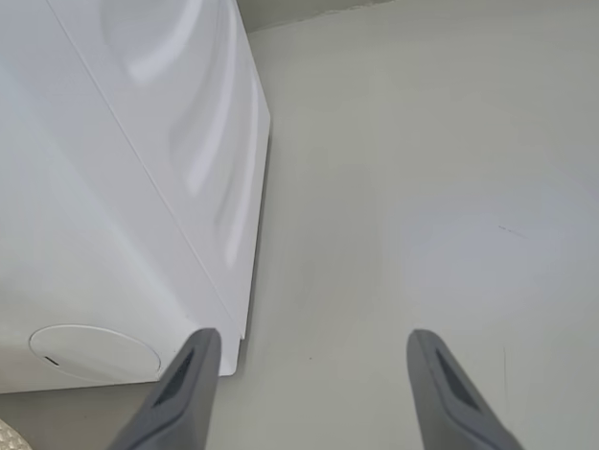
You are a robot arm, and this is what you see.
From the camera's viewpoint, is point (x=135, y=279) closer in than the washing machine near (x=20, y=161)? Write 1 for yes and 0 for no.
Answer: 0
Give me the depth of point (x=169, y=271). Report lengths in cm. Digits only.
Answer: 30.9
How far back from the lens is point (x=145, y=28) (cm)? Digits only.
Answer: 31.9
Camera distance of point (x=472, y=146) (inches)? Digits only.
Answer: 21.3
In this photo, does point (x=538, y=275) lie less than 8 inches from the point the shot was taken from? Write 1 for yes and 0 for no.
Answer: 0
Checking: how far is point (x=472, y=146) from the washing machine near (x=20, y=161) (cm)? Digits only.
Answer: 46.1
